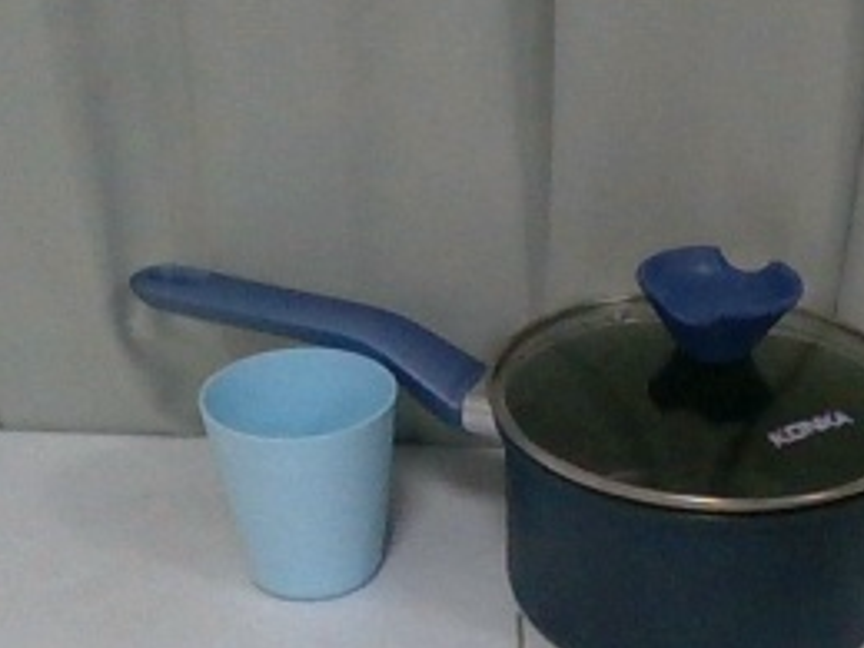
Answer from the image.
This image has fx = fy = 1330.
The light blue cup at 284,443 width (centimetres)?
Approximately 6 centimetres

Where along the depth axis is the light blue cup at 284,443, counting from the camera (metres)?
Approximately 0.49 metres

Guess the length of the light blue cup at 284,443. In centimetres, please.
Approximately 10 centimetres

